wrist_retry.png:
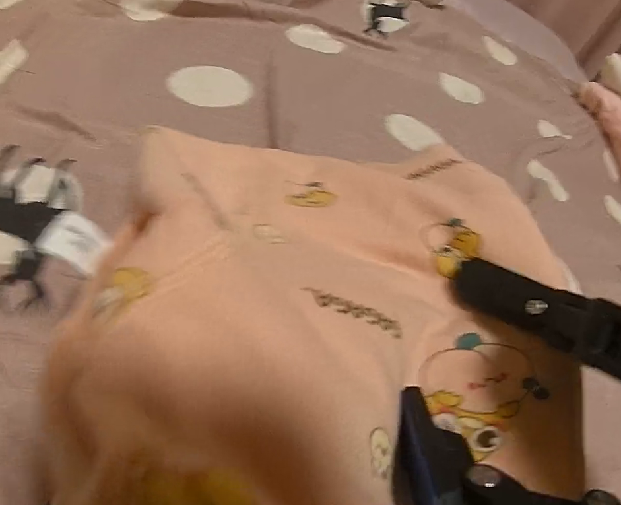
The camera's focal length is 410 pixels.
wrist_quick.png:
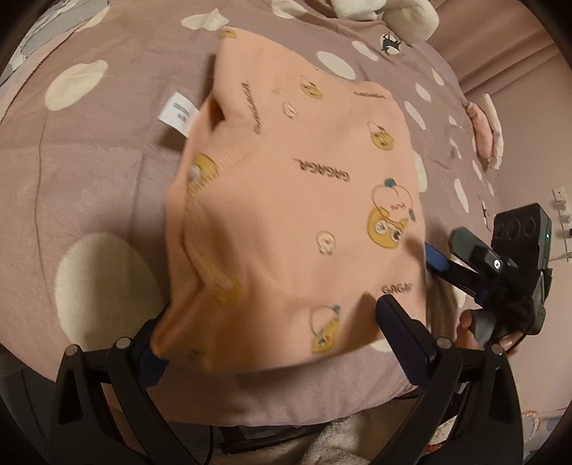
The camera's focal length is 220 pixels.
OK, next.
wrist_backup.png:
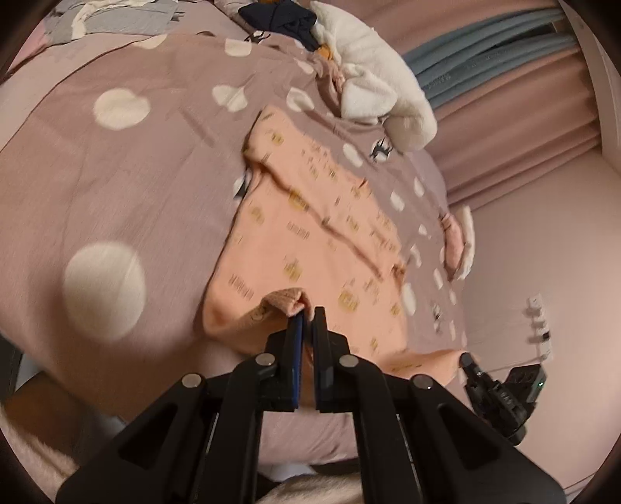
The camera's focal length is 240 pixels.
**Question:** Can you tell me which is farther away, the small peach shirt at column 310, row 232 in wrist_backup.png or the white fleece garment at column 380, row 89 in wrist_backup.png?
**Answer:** The white fleece garment.

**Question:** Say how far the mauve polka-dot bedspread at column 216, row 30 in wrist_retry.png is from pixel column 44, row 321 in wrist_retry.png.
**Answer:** About 33.4 cm.

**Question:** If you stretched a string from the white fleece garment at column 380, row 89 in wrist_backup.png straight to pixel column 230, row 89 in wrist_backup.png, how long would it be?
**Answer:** About 43.4 cm.

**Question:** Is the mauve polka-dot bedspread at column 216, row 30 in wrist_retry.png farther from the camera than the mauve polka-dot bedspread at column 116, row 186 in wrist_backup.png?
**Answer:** Yes.

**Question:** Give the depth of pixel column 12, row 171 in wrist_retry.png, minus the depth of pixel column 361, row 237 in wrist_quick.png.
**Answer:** 5.7 cm.

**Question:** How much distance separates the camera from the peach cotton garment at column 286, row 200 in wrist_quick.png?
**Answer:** About 10.0 cm.

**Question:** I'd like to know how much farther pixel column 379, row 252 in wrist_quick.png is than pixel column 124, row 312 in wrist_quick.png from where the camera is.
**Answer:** About 4.2 cm.

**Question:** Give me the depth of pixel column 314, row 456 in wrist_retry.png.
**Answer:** About 8.3 cm.

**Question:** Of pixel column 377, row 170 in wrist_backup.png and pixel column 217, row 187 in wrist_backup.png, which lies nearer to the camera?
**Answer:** Pixel column 217, row 187 in wrist_backup.png.

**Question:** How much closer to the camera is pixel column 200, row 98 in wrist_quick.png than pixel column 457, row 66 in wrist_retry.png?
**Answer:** 37.4 cm.

